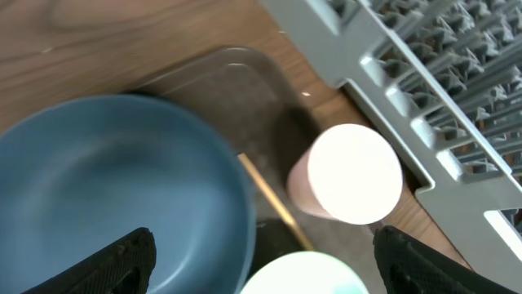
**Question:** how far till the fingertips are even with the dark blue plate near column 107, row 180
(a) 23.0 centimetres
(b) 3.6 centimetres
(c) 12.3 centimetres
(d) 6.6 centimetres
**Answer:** c

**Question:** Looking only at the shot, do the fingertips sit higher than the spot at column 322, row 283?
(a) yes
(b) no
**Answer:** a

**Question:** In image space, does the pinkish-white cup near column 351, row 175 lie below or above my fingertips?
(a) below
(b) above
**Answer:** b

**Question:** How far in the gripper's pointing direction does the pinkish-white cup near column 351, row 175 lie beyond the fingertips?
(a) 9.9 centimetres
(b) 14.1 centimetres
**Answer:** a

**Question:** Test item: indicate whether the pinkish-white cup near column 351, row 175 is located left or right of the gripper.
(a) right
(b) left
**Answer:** a

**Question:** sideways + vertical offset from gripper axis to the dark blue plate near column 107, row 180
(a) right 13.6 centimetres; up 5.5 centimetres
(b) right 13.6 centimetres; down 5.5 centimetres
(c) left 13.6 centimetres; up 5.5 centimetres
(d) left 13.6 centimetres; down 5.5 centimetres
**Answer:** d

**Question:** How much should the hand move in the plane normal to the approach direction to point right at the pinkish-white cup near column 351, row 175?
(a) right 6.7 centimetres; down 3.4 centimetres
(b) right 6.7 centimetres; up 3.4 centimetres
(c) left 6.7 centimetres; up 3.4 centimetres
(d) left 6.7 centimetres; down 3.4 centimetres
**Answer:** a

